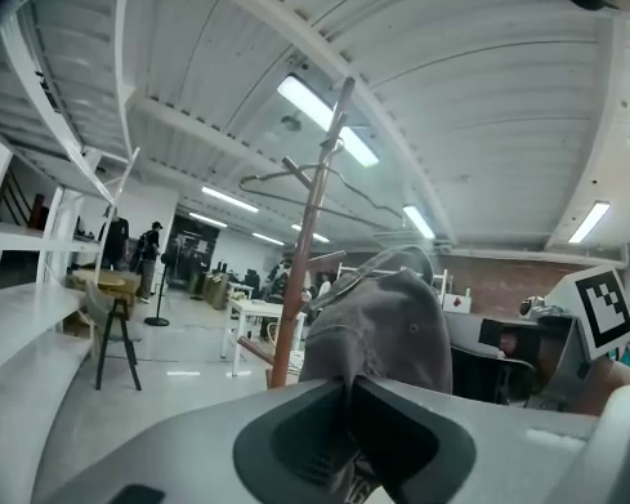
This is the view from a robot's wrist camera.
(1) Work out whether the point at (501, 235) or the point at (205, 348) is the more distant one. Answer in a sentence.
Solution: My answer is the point at (501, 235).
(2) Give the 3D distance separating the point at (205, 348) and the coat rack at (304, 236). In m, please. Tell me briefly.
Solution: Best guess: 2.78 m.
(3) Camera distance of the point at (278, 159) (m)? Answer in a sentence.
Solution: The depth is 3.14 m.
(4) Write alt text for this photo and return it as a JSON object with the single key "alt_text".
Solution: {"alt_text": "Wide-angle view from a gripper holding a grey cap near a wooden stand in a bright workshop-like room"}
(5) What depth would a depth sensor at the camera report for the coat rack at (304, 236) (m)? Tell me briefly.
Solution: Roughly 0.43 m from the viewpoint.
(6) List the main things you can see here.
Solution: Gripper, grey cap, wooden stand, hanger, shelves, stool, tables, ceiling lights, person
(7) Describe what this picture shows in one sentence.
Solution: A gripper with dark fingers is at a grey cap in front of a brown wooden stand with a hanger, in a large white-ceilinged room with shelves, tables and a person standing in the background.
